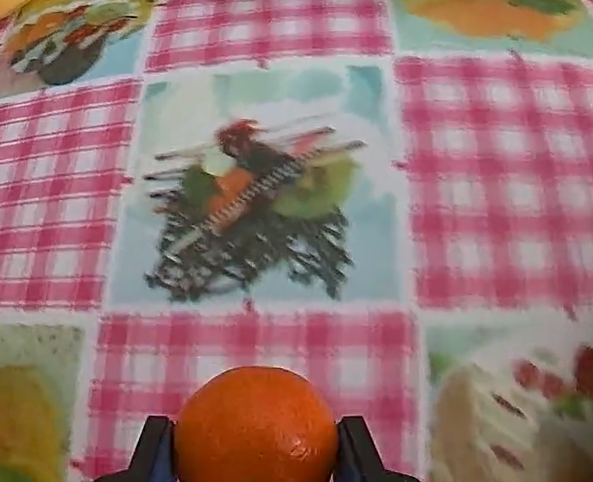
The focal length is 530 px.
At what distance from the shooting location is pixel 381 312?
0.190 meters

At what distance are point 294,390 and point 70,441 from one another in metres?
0.121

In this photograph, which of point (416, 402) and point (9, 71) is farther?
point (9, 71)

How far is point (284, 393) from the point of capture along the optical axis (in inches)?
4.19

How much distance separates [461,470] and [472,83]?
0.167 metres

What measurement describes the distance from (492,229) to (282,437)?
13.4 cm

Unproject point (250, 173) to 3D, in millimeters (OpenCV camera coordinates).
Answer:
(-19, -29, 223)

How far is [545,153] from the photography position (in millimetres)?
211

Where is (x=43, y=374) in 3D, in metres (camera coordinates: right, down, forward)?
(-0.103, 0.053, 0.194)

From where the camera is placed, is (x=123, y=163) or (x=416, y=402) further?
(x=123, y=163)

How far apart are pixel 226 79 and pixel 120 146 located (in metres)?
0.060

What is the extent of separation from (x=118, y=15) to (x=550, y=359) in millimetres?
289

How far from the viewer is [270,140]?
0.751ft

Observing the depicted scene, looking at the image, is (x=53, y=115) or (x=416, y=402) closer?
(x=416, y=402)

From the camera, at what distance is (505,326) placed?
182 millimetres

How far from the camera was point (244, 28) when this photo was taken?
0.260 m

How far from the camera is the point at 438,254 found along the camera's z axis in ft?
0.647

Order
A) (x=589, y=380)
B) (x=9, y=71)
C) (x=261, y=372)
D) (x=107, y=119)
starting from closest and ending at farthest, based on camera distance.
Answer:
1. (x=261, y=372)
2. (x=589, y=380)
3. (x=107, y=119)
4. (x=9, y=71)

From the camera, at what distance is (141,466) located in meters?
0.091

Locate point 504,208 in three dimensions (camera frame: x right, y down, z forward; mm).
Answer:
(84, -14, 202)

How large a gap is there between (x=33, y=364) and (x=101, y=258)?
0.054 metres

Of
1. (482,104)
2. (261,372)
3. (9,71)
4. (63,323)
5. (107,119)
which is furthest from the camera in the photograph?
(9,71)

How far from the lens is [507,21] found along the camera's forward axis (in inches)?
9.64
